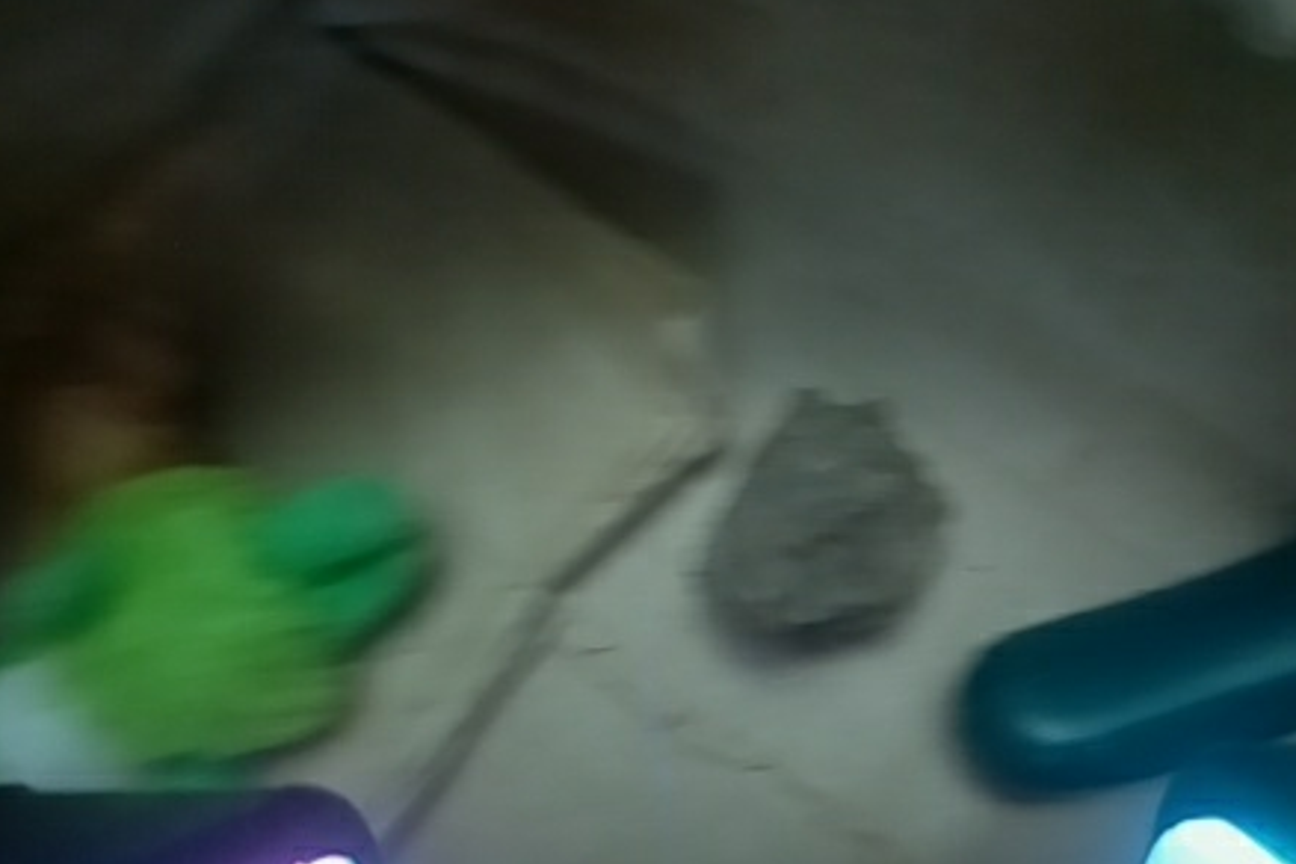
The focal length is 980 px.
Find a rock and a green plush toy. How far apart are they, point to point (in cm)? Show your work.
Rock: at (829, 542), depth ~ 12.8 cm
Green plush toy: at (184, 637), depth ~ 12.4 cm
Offset across the image ~ 8.4 cm
Depth offset = 12.8 - 12.4 = 0.4 cm
Straight-line distance = sqrt(offset across the image**2 + depth offset**2) = sqrt(8.4**2 + 0.4**2) = 8.4 cm
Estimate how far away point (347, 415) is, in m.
0.156
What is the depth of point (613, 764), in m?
0.150
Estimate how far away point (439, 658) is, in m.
0.150
